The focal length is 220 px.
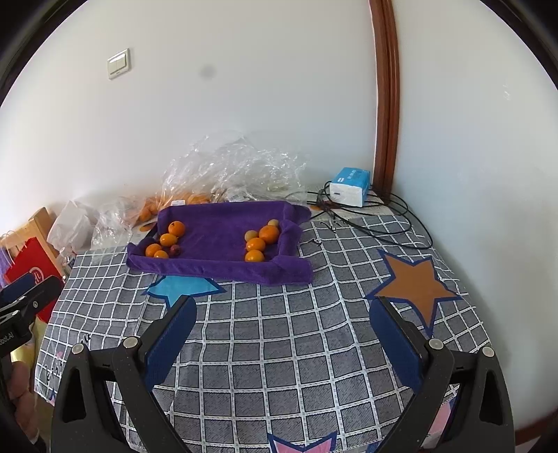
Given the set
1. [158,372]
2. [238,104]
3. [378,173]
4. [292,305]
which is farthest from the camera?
[378,173]

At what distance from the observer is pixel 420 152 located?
45.5 cm

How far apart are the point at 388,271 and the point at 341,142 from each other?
43.7 centimetres

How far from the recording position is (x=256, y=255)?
37.3 centimetres

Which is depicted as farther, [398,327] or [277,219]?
[277,219]

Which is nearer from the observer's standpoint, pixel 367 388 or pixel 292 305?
pixel 367 388

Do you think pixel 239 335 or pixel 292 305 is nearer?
pixel 239 335

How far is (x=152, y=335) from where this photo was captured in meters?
0.068

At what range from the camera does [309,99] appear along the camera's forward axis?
52.1cm

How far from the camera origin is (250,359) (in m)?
0.249

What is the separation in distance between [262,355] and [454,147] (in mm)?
536

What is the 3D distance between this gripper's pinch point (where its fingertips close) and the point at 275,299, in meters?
0.209

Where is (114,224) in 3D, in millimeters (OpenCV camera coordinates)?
(-477, -35, 469)

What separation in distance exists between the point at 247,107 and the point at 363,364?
0.634 m

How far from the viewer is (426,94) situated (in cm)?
35.3

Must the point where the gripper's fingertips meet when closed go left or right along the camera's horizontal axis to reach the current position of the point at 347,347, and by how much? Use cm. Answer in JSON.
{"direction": "right", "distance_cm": 8.2}

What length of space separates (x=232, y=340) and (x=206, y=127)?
55.4 cm

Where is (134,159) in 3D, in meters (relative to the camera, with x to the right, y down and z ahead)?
(-0.487, -0.255, 0.545)

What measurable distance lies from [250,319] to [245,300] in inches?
1.53

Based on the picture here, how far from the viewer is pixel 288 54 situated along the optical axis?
0.434m

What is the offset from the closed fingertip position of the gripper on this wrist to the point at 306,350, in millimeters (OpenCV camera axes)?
(29, 113, 126)

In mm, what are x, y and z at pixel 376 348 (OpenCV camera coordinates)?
(124, 147, 238)

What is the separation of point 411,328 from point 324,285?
0.266 metres

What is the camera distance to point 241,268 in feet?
1.151

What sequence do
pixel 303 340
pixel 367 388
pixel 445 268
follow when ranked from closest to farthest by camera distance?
pixel 367 388 → pixel 303 340 → pixel 445 268

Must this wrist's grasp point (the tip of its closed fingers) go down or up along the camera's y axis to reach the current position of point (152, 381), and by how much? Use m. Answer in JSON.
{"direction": "down", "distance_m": 0.017}

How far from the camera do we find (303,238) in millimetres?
440
